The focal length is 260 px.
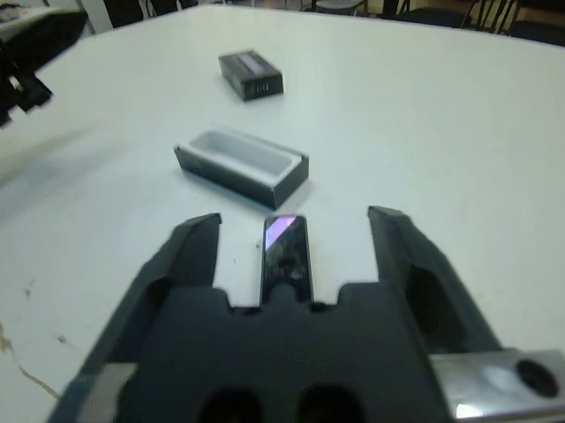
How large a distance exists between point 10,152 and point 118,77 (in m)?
0.22

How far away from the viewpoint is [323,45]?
1.631 ft

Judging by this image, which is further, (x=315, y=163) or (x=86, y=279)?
(x=315, y=163)

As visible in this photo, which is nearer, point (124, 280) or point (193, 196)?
point (124, 280)

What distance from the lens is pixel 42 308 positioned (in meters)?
0.15

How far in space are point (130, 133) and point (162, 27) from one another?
59.2 centimetres

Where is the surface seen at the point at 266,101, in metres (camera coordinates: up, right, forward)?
(0.158, -0.032, 0.332)

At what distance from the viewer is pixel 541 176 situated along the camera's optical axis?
8.43 inches

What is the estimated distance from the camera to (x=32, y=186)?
229 mm

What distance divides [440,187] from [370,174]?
0.180 ft

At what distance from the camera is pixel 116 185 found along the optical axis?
226 millimetres

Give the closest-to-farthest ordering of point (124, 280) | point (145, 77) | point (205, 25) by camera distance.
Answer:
1. point (124, 280)
2. point (145, 77)
3. point (205, 25)

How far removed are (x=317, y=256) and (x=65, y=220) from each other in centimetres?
19.3

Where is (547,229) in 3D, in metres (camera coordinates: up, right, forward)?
(-0.002, 0.175, 0.175)

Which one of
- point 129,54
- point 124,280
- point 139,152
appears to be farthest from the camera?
point 129,54

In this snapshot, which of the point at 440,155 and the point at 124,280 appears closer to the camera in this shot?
the point at 124,280

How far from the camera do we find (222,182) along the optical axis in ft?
0.70

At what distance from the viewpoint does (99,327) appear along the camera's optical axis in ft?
0.47

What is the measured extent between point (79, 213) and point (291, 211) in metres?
0.17

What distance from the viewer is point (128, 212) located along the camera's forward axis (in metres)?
0.20

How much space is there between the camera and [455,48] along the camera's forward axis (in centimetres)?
46.4

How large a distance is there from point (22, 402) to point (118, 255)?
0.09m

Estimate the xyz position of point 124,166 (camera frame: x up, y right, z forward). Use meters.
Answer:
(0.056, -0.156, 0.245)
